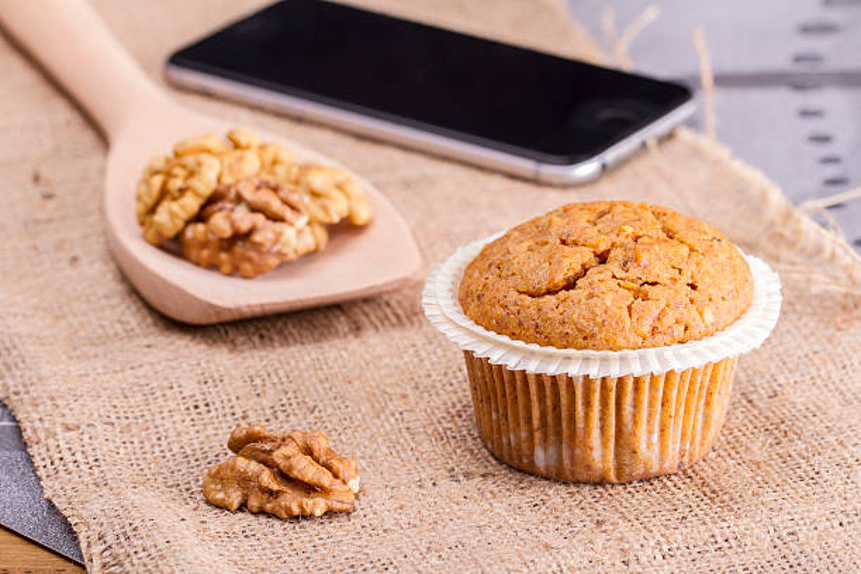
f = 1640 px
Q: How far away from the viewer does the cracked muffin crust sit? No need to be exact.
A: Close to 33 centimetres.
Q: I need the width of the muffin. No need to be exact.
A: Roughly 6 centimetres.
Q: The cracked muffin crust, length end to end? No need to be exact.
A: It measures roughly 6 centimetres.
Q: In this image, which is closer: the pile of walnuts seen at (x=244, y=204) or the pleated paper liner seen at (x=598, y=390)?
A: The closer one is the pleated paper liner.
Q: From end to end, how long is the pile of walnuts seen at (x=244, y=204)? No need to be exact.
A: About 6 centimetres.
Q: How long is the walnut half seen at (x=283, y=474) physically? No need to be exact.
A: 3 centimetres.
Q: Quick one: is the pleated paper liner seen at (x=598, y=390) under 2 centimetres wide? True or false?
A: False
